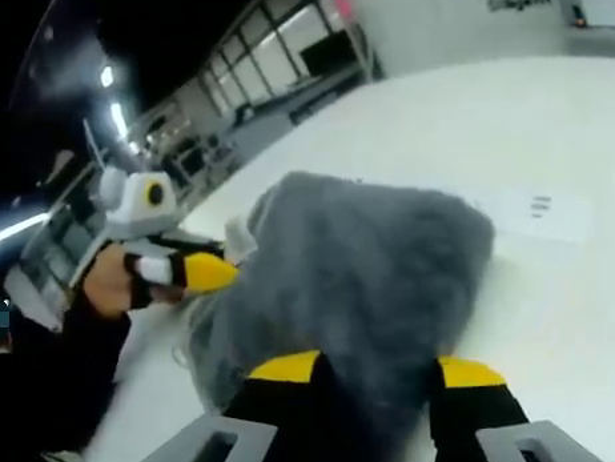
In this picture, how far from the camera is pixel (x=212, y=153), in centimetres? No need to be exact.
392 centimetres or so.

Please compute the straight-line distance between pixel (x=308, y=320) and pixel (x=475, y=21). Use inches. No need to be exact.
I get 98 inches.

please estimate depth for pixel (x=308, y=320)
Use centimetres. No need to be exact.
About 13 centimetres.

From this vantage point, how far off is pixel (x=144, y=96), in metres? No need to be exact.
I'd estimate 4.45 metres.

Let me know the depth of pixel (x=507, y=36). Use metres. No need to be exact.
Close to 1.37 metres.

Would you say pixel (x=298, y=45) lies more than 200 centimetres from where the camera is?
yep

